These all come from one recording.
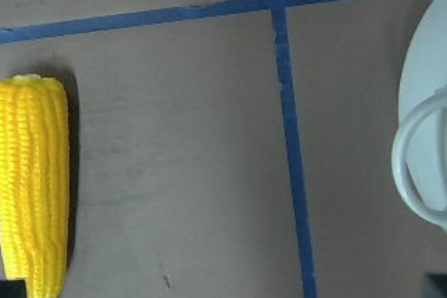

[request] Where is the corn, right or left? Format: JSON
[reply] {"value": "left"}
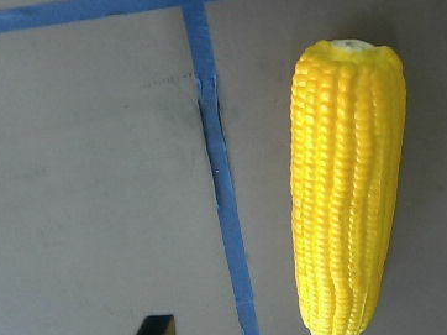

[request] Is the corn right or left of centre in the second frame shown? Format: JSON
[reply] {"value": "right"}
